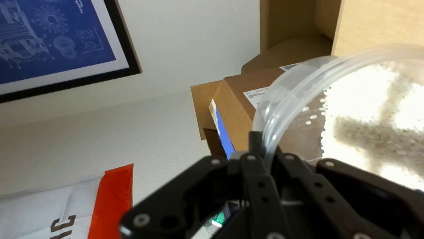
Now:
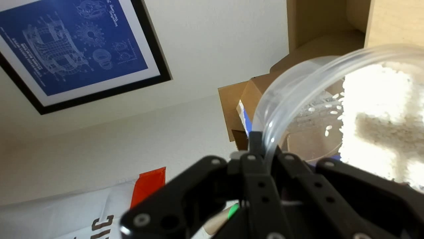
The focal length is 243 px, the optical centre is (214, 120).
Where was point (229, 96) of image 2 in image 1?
[201, 95]
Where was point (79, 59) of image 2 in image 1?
[38, 45]
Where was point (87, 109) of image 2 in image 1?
[47, 100]
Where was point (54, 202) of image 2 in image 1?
[7, 202]
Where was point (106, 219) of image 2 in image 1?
[68, 220]
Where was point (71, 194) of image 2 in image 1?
[27, 193]
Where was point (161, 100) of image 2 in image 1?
[129, 93]
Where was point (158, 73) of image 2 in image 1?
[127, 66]
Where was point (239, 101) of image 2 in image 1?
[212, 100]
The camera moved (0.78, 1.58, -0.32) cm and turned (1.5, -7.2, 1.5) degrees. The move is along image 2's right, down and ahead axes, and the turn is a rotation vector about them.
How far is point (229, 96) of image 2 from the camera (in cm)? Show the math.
In image 1: (201, 95)
Lens distortion: small
Corrected for the turn = (201, 95) rotated by (-1.5, 7.2, -1.5) degrees = (231, 101)
Shift in y = 101 - 96 = 5 px, too small to triangulate
Depth by eye ≈ 75.4 cm
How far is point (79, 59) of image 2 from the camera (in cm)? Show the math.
In image 1: (38, 45)
Lens distortion: small
Corrected for the turn = (38, 45) rotated by (-1.5, 7.2, -1.5) degrees = (80, 61)
Shift in y = 61 - 59 = 2 px, too small to triangulate
Depth by eye ≈ 122.1 cm
